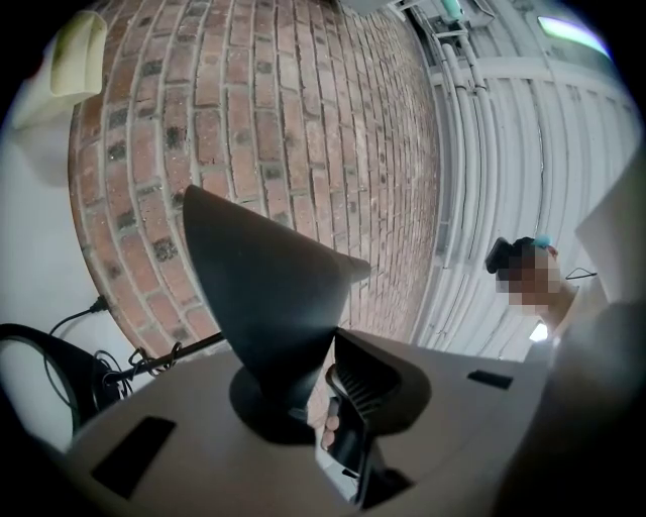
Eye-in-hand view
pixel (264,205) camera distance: 28.8 centimetres
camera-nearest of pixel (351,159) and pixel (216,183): pixel (216,183)
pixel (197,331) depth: 25.2 centimetres
